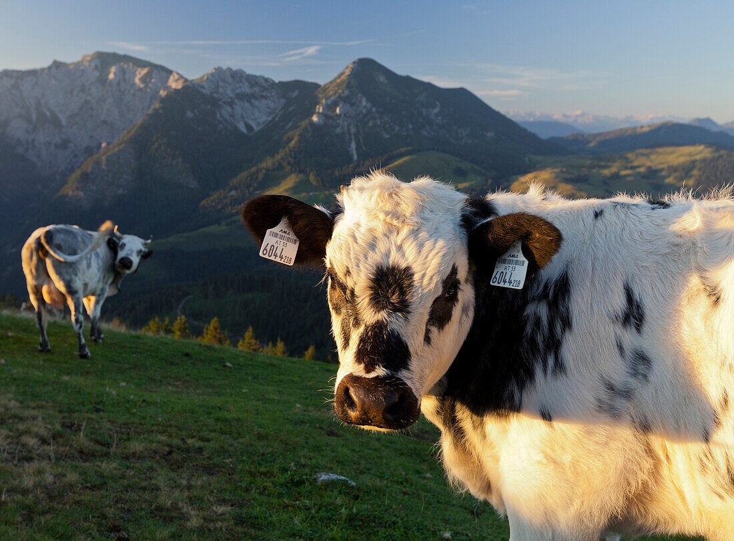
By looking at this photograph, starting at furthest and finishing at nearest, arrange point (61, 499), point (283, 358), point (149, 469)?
point (283, 358) > point (149, 469) > point (61, 499)

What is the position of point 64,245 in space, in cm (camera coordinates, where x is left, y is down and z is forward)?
(919, -76, 1405)

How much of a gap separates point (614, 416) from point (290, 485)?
514cm

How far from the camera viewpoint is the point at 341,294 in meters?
3.47

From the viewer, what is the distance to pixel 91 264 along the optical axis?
15062 mm

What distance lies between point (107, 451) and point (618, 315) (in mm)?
6899

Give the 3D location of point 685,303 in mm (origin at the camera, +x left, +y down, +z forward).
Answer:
(-2088, 216, 3031)

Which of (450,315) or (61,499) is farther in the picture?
(61,499)

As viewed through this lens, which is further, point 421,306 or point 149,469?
point 149,469

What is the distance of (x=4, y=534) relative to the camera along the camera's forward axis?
4.25 m

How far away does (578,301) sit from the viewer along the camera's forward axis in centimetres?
338

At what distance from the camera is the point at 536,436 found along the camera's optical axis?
10.5ft

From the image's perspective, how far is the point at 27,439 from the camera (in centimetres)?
646

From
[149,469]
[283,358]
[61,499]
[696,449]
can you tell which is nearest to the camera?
[696,449]

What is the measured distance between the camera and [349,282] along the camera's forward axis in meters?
3.34

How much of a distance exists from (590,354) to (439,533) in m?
4.47

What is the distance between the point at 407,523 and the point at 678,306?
4935 millimetres

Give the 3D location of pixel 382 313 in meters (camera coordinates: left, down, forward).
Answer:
(-0.10, 0.30, 3.19)

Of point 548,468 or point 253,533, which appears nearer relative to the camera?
point 548,468

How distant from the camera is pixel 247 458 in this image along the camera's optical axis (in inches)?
297

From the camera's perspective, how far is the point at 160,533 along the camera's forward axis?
16.0 feet

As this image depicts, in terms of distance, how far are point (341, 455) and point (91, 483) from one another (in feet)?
15.2

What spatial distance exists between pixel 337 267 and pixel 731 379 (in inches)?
103
